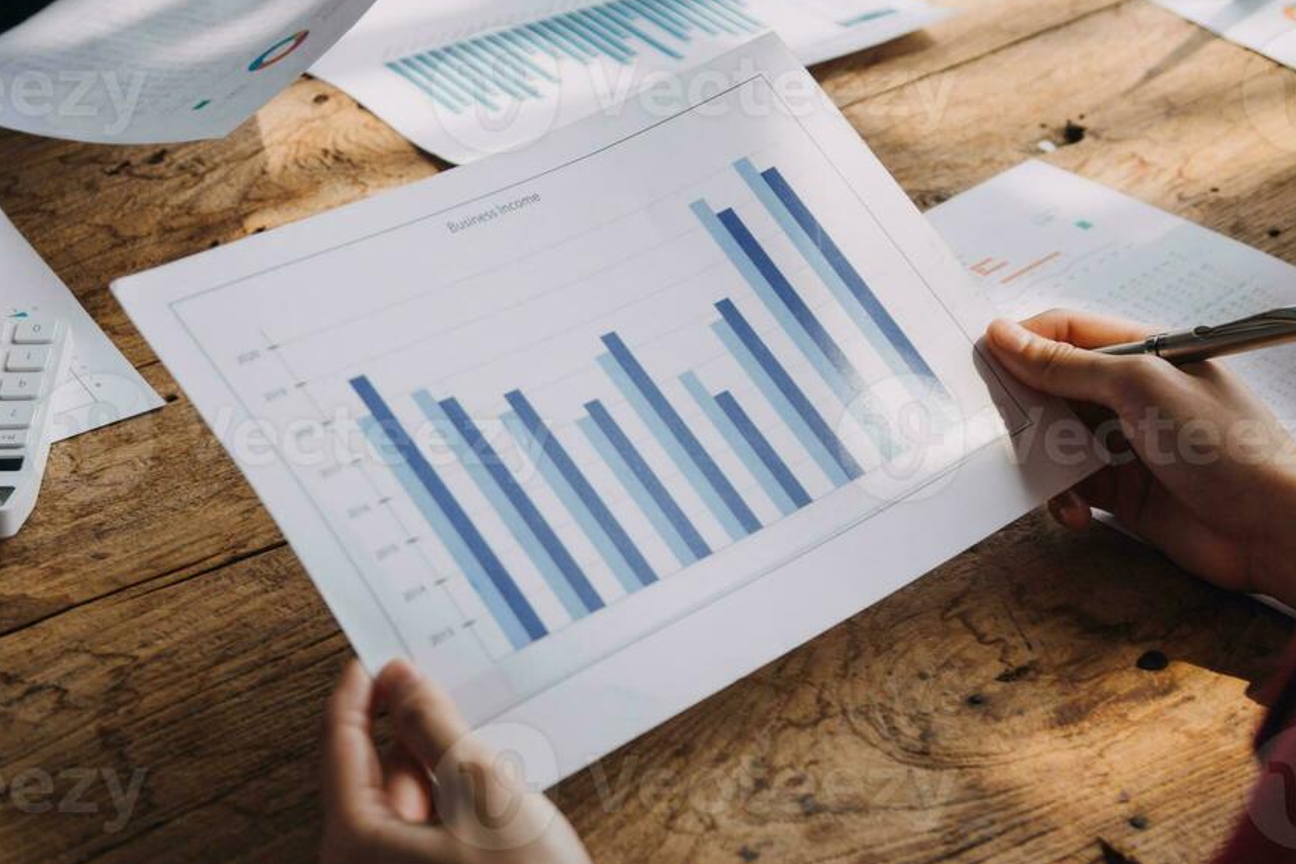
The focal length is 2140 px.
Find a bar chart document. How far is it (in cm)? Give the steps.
Pixel: (615, 401)
Endpoints: (218, 427), (1072, 421)
Size in pixels = sqrt((1072 - 218)**2 + (427 - 421)**2) = 854 px
Real size ~ 29.0 cm
Distance = focal length * real size / size in pixels = 2140 * 29.0 / 854 = 72.7 cm
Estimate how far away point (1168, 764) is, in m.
0.710
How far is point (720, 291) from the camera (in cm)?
76.4
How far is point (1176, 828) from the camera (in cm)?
68.8
